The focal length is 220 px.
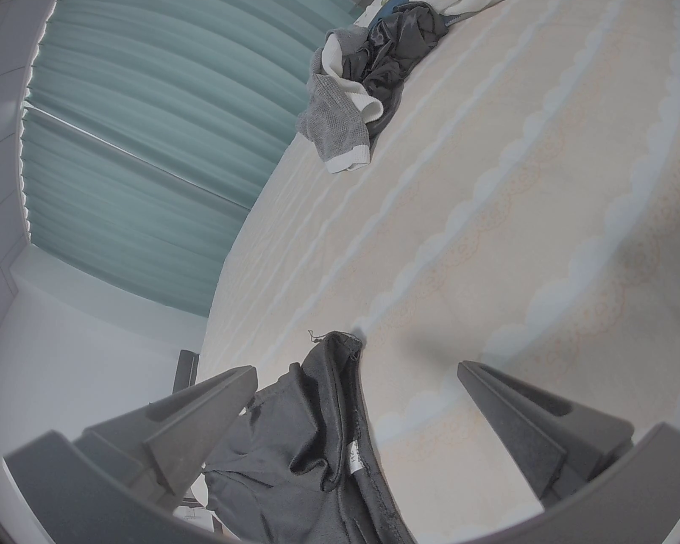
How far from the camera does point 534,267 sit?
0.277 feet

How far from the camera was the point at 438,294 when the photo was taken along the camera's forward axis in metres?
0.128

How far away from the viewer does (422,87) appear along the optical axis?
0.706 ft

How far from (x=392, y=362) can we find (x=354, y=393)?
0.040 m

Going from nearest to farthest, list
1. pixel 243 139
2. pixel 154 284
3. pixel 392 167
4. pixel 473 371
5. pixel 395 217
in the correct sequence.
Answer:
pixel 473 371
pixel 395 217
pixel 392 167
pixel 243 139
pixel 154 284

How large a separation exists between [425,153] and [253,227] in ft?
2.630

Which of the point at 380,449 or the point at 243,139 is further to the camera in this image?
the point at 243,139

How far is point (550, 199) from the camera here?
0.271 ft

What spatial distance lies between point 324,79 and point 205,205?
173.0 cm

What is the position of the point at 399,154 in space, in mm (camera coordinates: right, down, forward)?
(62, -124, 208)

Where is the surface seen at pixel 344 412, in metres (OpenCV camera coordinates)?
(0.003, 0.099, 0.141)

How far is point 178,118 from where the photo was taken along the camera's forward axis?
107.8 cm

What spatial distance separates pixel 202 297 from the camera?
226.4 centimetres

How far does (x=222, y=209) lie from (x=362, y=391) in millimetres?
1848

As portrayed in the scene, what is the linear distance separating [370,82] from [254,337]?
0.462 metres

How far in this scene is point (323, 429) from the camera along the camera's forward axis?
0.150 metres

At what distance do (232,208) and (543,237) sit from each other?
74.12 inches

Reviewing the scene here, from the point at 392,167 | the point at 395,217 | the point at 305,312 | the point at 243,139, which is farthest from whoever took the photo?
the point at 243,139

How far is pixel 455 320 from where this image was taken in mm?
113

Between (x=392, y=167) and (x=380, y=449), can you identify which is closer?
(x=380, y=449)

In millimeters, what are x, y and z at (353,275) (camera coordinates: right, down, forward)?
(13, 3, 206)

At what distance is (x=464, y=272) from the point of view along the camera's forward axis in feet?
0.384

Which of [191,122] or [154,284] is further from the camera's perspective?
[154,284]
